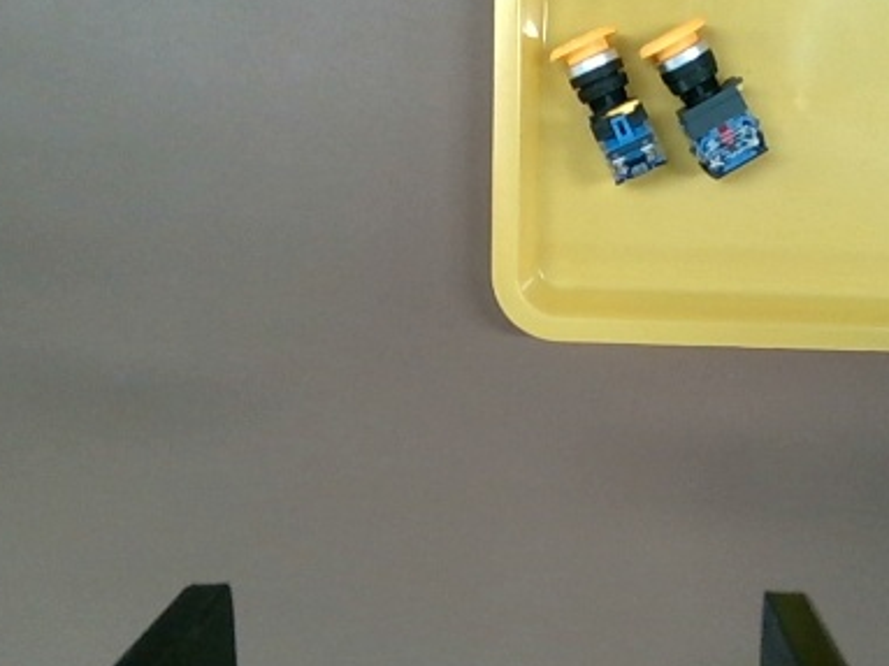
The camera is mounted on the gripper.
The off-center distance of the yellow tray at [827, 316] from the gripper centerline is 15.8 centimeters right.
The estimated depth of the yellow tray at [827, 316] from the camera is 49.4 centimeters.
